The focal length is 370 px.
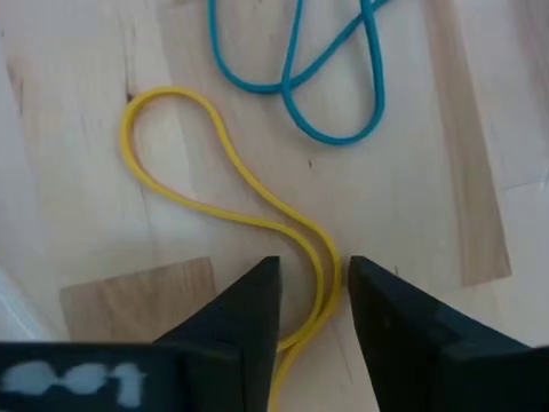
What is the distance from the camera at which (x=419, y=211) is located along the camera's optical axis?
0.315 feet

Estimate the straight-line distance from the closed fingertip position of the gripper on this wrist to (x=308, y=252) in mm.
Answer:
16

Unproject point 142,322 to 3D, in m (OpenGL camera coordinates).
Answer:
(-0.035, -0.031, -0.098)

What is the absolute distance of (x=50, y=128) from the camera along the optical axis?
3.80 inches

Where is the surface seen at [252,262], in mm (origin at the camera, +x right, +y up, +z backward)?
(-6, -15, -97)

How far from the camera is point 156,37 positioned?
0.314 feet

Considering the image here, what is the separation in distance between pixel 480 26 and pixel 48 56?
112 mm

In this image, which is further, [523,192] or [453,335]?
[523,192]

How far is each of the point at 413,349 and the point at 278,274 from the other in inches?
1.51

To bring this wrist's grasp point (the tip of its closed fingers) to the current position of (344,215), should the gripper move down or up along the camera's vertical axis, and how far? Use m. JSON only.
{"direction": "up", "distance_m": 0.018}

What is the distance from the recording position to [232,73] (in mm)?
96

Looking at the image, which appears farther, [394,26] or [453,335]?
[394,26]

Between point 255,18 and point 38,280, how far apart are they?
0.089m

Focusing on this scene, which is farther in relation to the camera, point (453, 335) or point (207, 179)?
point (207, 179)

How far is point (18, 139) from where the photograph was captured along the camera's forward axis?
97mm

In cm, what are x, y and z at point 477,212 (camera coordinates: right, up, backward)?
(5.4, -0.2, -9.6)

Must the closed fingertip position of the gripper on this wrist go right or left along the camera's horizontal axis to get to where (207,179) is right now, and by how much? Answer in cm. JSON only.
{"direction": "left", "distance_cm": 3.0}

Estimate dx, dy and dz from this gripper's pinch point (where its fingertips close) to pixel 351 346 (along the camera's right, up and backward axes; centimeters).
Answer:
(0.8, -1.7, 1.2)

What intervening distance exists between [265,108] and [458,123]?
5.0 centimetres

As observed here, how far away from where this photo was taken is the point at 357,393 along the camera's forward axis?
98mm

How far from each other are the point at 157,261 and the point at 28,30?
0.223ft

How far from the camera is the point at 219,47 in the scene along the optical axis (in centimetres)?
9.6

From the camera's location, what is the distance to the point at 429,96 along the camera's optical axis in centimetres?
9.5

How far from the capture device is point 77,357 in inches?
1.37
